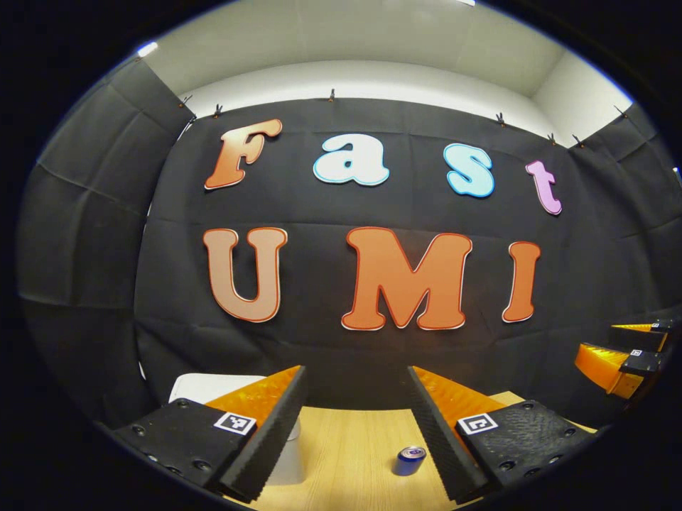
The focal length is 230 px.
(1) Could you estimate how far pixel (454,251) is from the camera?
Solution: Roughly 24.5 in
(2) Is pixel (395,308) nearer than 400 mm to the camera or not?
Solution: No
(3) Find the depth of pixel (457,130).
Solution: Roughly 28.5 in
